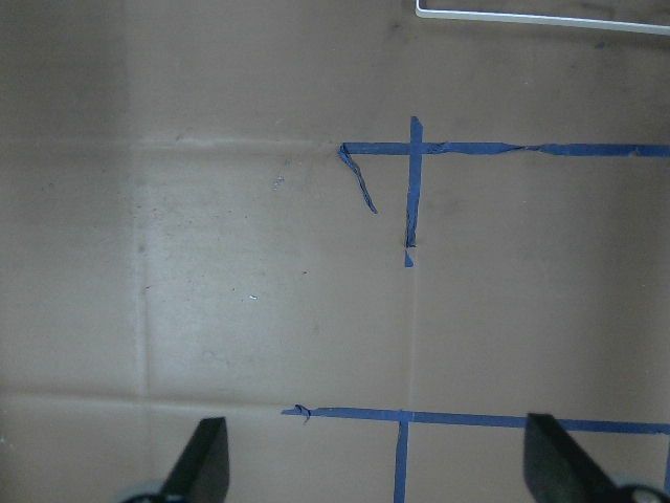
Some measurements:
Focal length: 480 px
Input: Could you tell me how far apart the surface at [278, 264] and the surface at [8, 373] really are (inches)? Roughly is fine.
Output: roughly 12 in
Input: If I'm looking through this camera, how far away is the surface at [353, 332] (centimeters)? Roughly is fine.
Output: Looks like 44 cm.
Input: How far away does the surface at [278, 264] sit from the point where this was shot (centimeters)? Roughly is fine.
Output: It's roughly 44 cm from the lens.
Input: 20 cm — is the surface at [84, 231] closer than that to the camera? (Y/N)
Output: N
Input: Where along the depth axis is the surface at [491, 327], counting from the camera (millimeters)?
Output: 430 mm or so.
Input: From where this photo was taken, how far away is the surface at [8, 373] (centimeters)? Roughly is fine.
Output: Around 47 cm.
